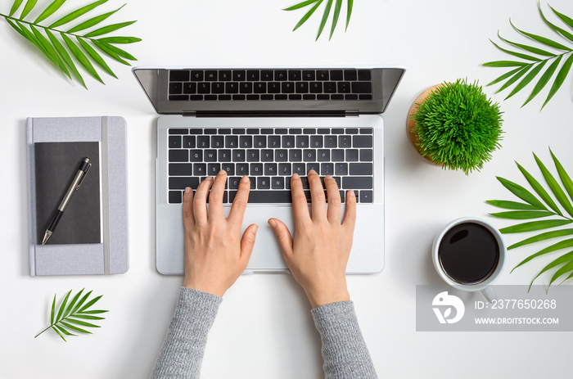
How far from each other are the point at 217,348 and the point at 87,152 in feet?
1.51

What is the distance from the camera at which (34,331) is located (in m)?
0.74

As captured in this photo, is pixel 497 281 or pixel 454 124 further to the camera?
pixel 497 281

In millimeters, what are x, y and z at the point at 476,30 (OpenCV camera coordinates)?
(380, -317, 745)

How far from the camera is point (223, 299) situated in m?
0.74

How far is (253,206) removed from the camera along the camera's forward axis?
2.34 feet

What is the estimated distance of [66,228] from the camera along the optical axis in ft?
2.37

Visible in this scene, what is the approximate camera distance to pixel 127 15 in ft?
2.43

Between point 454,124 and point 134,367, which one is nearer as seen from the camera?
point 454,124

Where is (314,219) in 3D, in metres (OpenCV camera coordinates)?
(0.05, 0.06, 0.71)

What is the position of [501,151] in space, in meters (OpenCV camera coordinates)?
(0.43, -0.08, 0.75)

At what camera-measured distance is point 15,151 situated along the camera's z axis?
743 mm

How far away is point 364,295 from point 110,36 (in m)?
0.72

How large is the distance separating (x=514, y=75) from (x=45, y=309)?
1039mm

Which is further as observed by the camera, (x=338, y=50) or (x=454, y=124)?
(x=338, y=50)

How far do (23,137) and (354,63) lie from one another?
2.21ft

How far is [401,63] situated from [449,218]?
32cm

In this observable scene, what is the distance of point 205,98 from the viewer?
2.20 feet

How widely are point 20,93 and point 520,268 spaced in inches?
41.7

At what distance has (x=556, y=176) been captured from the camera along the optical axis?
0.75 metres

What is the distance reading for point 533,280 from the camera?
73 centimetres
